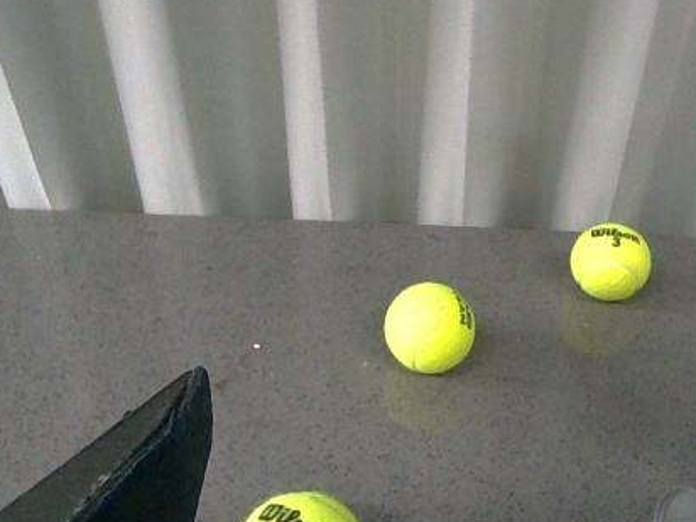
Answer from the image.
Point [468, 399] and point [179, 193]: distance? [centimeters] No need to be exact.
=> 38 cm.
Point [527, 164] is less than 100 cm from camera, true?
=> Yes.
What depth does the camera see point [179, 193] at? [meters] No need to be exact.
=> 0.71 m.
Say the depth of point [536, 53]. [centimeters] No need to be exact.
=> 60 cm.
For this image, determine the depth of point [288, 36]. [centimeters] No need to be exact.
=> 61 cm.
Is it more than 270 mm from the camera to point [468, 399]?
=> Yes.
